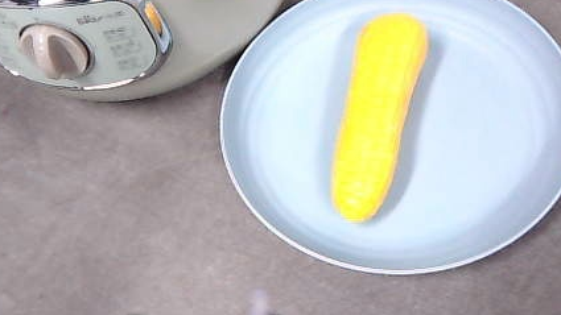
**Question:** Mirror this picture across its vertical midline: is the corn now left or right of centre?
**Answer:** Left

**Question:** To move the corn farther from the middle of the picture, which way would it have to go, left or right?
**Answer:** Right

